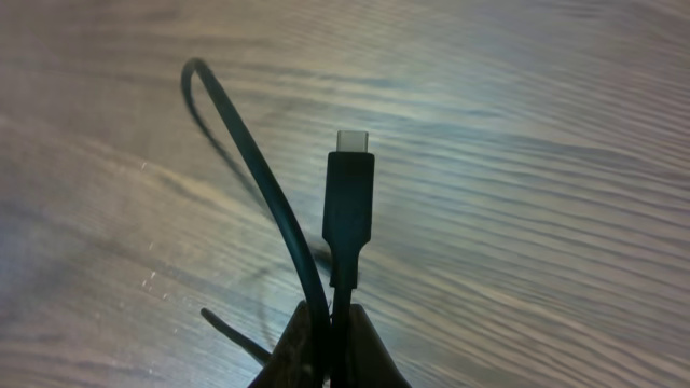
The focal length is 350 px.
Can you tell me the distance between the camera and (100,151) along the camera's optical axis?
11.12 inches

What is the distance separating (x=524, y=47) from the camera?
243 millimetres

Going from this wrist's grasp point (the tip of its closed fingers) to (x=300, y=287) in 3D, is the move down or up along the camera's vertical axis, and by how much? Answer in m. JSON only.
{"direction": "down", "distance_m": 0.038}

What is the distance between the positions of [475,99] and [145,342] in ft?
1.051

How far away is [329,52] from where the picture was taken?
0.259 m

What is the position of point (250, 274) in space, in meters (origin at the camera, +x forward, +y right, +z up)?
(0.271, -0.071, -0.064)

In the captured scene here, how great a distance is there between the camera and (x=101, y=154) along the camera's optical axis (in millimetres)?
283

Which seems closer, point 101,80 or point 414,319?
point 414,319

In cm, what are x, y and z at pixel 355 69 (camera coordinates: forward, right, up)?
(25.7, 1.0, 9.0)

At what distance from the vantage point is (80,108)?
0.284 metres

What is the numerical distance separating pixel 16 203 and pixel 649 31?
0.500m

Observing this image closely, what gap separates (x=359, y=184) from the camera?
0.299 ft

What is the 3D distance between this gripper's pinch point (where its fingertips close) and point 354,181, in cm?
3.8

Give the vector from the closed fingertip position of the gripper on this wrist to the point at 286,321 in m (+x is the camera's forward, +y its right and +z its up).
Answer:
(0.174, -0.043, -0.065)

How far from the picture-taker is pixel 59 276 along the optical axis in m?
0.291

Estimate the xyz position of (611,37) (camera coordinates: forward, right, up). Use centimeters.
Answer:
(23.6, 18.4, 10.6)

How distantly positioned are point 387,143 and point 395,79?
0.047m

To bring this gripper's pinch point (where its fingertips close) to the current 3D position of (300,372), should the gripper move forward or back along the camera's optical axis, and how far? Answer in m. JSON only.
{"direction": "back", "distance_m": 0.035}

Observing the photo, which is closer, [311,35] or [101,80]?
[311,35]

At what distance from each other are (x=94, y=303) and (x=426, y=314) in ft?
0.884

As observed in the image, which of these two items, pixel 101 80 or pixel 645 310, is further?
pixel 101 80

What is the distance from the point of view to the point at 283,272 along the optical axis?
10.56 inches

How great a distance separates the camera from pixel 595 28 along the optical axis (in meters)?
0.237

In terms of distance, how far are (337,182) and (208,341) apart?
9.66 inches

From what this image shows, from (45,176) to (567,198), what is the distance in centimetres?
40.8
